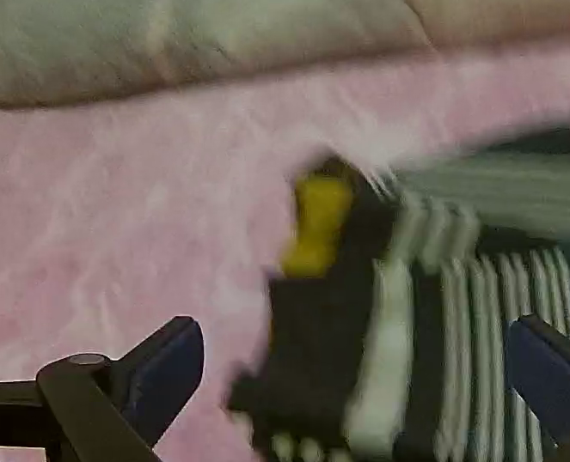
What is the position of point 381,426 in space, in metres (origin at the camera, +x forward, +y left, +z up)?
(0.255, -0.038, -0.080)

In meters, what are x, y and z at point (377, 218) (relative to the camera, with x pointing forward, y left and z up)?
(0.339, -0.049, 0.006)

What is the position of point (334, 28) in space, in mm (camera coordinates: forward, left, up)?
(529, -41, 171)

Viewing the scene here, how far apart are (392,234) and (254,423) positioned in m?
0.12

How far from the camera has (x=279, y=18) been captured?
0.55 metres

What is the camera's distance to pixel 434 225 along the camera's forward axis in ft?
1.08

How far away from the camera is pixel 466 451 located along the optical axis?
0.765ft

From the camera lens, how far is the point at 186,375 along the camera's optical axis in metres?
0.12

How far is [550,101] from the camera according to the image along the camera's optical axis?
0.39m

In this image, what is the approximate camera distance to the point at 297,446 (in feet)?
0.88

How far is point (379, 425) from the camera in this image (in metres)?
0.26

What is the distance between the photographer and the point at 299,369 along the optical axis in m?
0.29

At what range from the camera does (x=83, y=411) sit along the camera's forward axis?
0.08m
